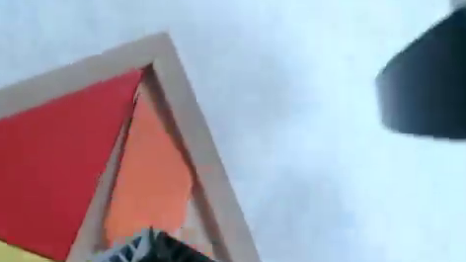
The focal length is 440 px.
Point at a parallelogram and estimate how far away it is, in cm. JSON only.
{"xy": [152, 181], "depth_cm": 14.6}
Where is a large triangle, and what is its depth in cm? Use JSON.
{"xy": [13, 165], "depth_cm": 13.6}
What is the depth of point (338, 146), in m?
0.167
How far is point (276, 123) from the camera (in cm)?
16.3
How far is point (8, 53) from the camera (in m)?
0.146
